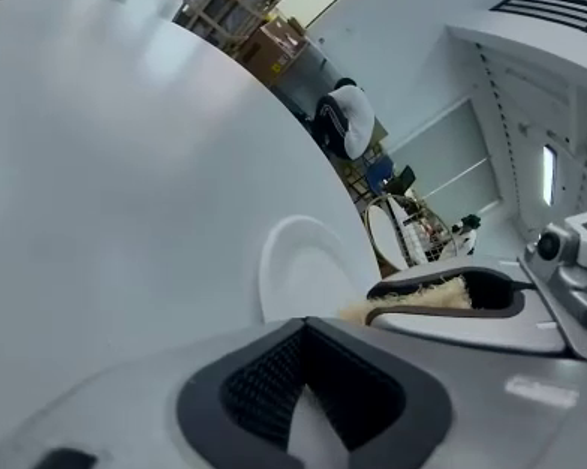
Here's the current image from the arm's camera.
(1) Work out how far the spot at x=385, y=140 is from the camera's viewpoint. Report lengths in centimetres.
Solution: 348.6
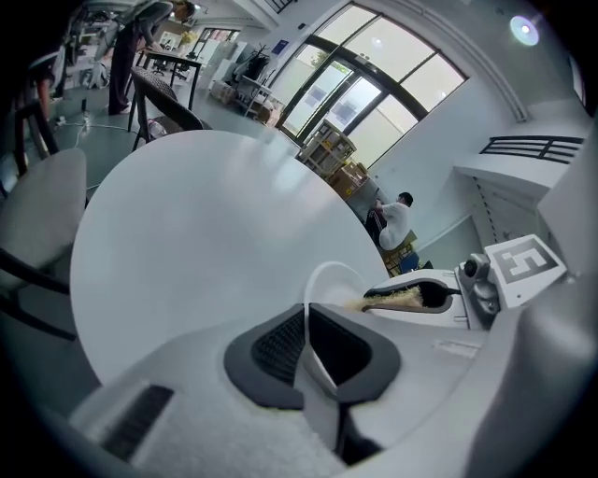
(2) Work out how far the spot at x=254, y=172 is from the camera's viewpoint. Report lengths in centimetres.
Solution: 20.4
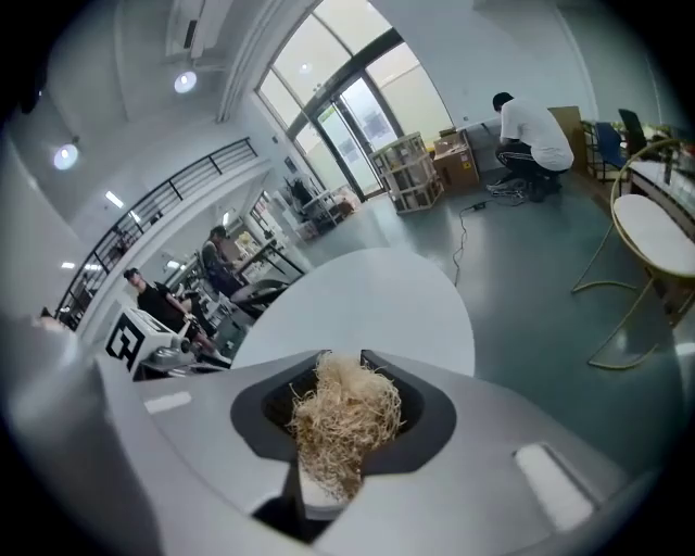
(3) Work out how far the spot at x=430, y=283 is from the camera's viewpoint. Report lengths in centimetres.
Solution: 23.1
